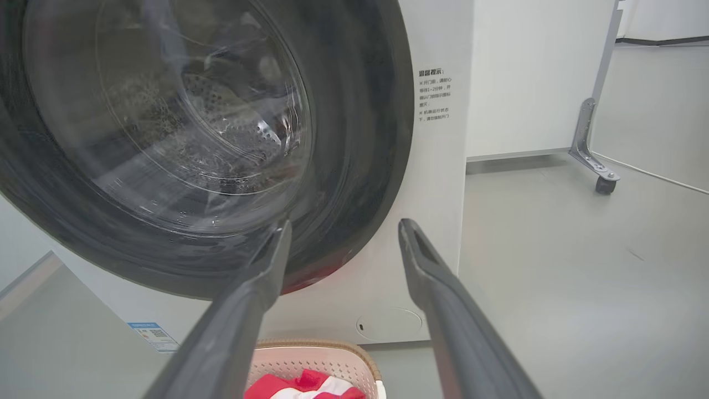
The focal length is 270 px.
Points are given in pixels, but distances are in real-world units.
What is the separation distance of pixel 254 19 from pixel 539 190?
0.898m

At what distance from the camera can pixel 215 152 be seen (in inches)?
13.95

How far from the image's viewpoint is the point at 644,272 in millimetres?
551

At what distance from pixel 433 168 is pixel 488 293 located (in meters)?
0.408

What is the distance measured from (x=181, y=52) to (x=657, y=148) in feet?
4.523

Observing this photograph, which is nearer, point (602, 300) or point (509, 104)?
point (602, 300)

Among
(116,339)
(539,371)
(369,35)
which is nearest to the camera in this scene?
(369,35)

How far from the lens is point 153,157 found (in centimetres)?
35.1

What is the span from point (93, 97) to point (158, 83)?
7.5 cm

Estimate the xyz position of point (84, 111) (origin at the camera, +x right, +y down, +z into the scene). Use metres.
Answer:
(-0.316, -0.126, 0.301)

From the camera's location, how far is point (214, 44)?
0.281 m

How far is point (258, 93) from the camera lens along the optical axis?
0.310 meters

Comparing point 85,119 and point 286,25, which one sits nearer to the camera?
point 286,25

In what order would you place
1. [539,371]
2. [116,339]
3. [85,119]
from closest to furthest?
[85,119] → [539,371] → [116,339]

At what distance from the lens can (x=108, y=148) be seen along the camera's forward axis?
329 mm

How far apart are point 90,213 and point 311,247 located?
0.951 ft

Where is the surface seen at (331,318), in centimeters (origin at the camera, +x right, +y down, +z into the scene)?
(-4.2, 16.4, 45.2)

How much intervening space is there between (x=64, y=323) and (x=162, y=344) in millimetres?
490

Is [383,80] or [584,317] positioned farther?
[584,317]

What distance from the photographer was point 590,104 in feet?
2.535

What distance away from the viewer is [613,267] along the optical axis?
0.574 m

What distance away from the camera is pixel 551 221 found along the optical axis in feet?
2.372

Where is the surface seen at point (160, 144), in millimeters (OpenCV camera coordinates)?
(-253, -97, 346)
